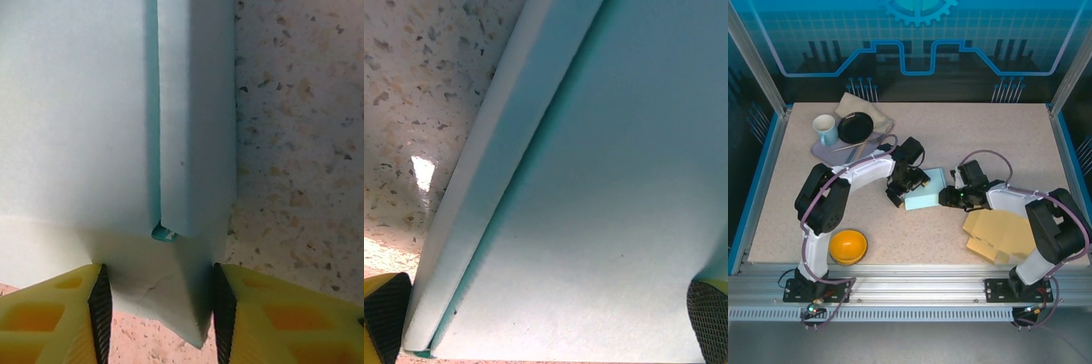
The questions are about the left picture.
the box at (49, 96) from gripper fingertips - 5.6 centimetres
